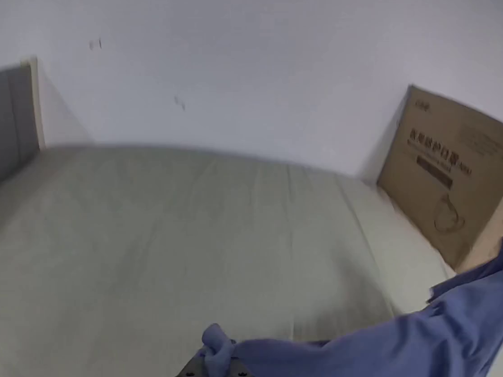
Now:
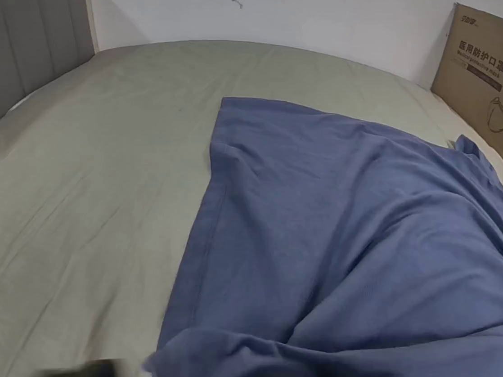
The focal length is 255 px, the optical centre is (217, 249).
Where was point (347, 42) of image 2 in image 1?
[292, 144]
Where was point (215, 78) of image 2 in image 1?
[135, 237]
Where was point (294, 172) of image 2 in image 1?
out of view
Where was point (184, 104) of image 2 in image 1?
[95, 294]
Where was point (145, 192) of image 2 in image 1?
out of view
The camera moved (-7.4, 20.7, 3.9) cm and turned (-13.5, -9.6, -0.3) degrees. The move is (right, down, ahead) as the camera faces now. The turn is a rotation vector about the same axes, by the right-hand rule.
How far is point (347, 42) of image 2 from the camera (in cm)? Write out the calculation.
Same point in image 1: (292, 144)
Lens distortion: too large to triangulate
Depth by eye ≈ 71.0 cm
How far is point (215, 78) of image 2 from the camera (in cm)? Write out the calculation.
Same point in image 1: (135, 237)
Lens distortion: too large to triangulate
Depth by eye ≈ 44.3 cm
